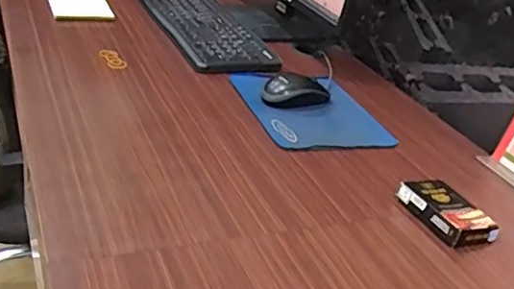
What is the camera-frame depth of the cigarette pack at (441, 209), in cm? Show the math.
Edge pixels: (404, 180), (489, 243)
Physical span across the line of sight ≈ 11.4 cm
Span in the image = √((489 - 404)² + (243 - 180)²) = 106 px
Focal length ≈ 560 px
Distance = focal length · physical span / span in the image = 560 · 11.4 / 106 = 60.2 cm
